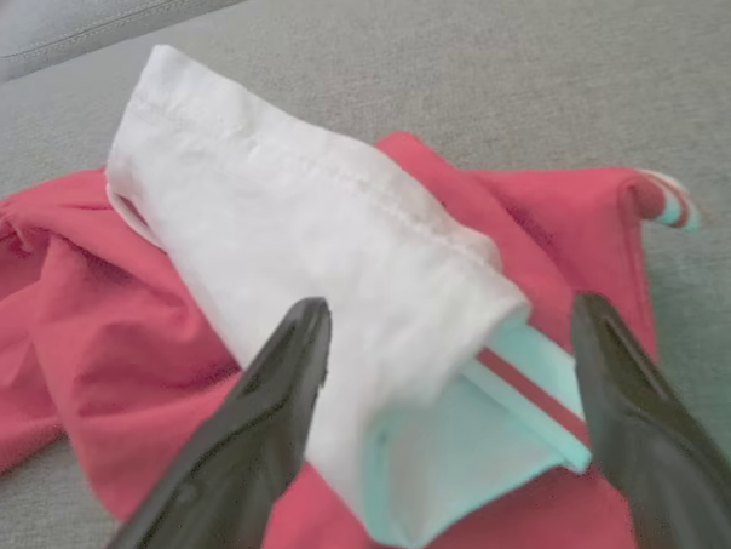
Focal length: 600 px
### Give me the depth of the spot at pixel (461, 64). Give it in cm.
24.5 centimetres

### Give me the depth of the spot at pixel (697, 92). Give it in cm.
19.4 centimetres

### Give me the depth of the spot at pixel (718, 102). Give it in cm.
18.8 centimetres

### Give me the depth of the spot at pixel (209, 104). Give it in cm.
15.7 centimetres

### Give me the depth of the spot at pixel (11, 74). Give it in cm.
61.5 centimetres

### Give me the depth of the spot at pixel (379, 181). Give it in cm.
12.9 centimetres

